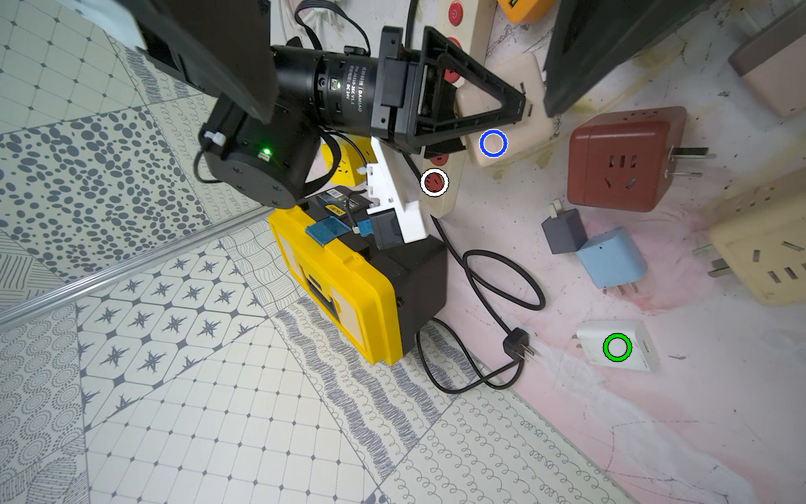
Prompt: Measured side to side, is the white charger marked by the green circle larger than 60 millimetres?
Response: nope

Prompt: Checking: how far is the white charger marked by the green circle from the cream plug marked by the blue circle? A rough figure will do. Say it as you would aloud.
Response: two hundred forty millimetres

